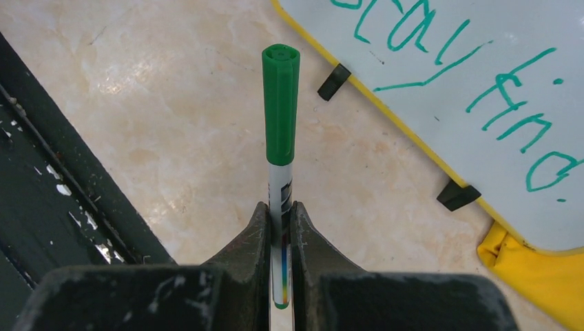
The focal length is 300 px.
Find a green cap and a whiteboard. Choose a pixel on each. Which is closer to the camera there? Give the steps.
Green cap: pixel (280, 56), depth ≈ 9.0 cm
Whiteboard: pixel (469, 65), depth ≈ 20.7 cm
Compare the depths: 9.0 < 20.7
Closer to the camera: green cap
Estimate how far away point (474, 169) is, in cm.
25.1
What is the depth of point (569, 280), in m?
0.268
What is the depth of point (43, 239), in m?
0.231
